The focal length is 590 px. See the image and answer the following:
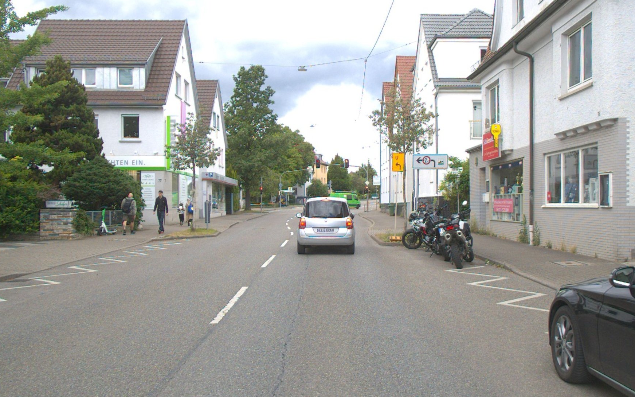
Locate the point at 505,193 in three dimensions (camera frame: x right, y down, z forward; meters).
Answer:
(6.91, -0.18, 21.41)

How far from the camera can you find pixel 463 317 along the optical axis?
7.82 meters

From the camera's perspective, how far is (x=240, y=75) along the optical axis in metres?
76.0

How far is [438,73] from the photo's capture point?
32954 millimetres

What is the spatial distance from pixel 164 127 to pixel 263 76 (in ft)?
141

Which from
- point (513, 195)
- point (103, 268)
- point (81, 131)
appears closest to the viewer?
point (103, 268)

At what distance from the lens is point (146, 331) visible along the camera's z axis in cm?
698

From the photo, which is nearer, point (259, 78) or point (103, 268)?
point (103, 268)

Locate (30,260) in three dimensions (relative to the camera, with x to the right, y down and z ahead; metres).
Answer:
(-7.34, 1.51, 15.26)

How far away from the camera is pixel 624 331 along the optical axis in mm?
4219

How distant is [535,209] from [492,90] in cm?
610

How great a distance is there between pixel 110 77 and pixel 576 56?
27.6 meters

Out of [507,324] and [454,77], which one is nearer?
[507,324]

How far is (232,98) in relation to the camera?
75.9 metres

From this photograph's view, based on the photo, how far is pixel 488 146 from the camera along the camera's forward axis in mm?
22160

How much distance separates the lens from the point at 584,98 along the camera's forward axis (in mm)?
14249

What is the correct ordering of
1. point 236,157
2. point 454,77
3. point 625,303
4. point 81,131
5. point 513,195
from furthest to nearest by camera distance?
point 236,157
point 454,77
point 81,131
point 513,195
point 625,303

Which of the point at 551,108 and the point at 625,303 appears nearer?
the point at 625,303

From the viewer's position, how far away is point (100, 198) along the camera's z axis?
2722 cm

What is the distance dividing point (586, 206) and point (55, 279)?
12.6 metres

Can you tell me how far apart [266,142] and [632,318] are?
6924 cm

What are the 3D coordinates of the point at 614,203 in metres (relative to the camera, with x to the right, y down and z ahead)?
(6.75, 0.10, 13.19)

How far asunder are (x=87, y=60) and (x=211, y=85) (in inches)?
693
